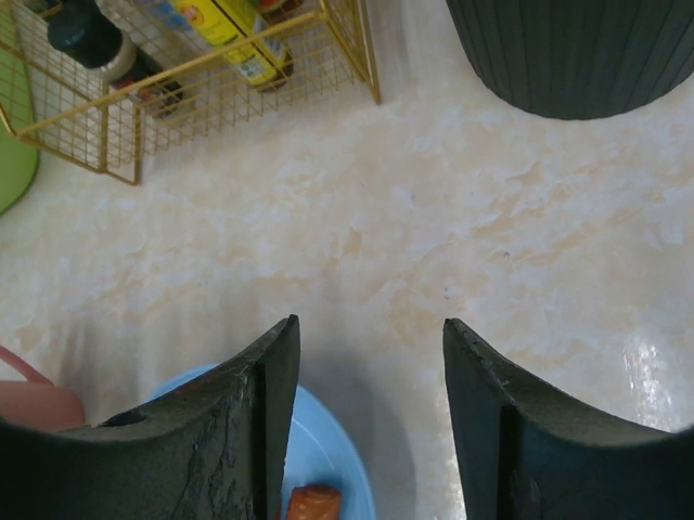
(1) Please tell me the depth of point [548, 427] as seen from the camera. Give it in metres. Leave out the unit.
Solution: 0.064
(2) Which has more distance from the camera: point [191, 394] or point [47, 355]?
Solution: point [47, 355]
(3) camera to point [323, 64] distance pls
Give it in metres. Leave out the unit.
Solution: 0.413
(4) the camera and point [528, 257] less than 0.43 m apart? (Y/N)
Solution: Y
